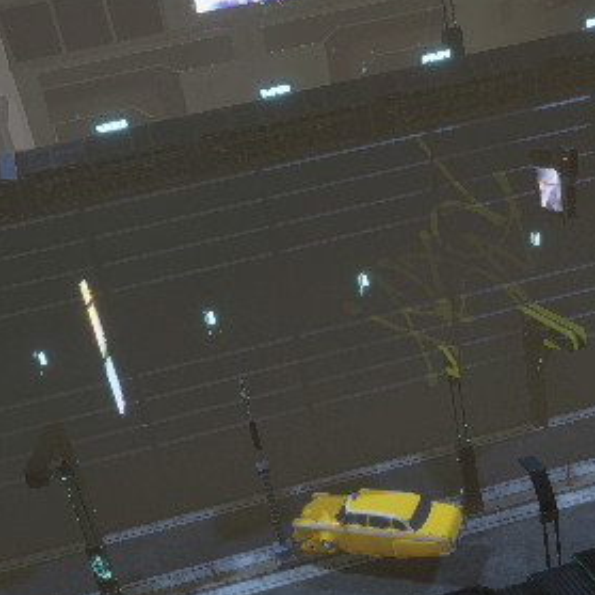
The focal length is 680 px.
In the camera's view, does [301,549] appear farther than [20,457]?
No

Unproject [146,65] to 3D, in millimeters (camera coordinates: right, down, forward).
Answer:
(-7804, -11809, 36313)

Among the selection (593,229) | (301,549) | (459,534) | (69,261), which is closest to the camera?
(459,534)

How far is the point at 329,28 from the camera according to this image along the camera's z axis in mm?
37229

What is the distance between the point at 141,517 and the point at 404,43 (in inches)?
1091

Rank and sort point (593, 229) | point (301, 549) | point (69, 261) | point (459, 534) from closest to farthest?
point (459, 534)
point (301, 549)
point (69, 261)
point (593, 229)

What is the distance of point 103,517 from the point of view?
25.5m

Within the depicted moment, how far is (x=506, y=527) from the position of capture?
21007 mm

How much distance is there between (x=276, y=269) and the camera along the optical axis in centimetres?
2411

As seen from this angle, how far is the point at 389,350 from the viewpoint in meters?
25.4

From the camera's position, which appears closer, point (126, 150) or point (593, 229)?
point (126, 150)

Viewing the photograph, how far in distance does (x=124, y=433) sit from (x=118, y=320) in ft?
13.9

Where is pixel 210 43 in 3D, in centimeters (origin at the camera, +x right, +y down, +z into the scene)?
(-453, -1296, 3654)

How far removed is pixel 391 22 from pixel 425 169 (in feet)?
55.3

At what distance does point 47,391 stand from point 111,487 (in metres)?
4.41

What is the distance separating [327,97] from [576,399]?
1543 centimetres

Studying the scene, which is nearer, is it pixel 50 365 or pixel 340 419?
pixel 50 365

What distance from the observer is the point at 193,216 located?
2331 cm

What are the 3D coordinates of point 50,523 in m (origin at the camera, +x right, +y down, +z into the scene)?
(-9.35, 8.62, 25.26)

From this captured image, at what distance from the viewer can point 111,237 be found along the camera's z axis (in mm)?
23072

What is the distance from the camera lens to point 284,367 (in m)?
25.0

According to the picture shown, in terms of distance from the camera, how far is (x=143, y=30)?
36.1 meters

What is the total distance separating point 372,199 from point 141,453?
40.9 ft
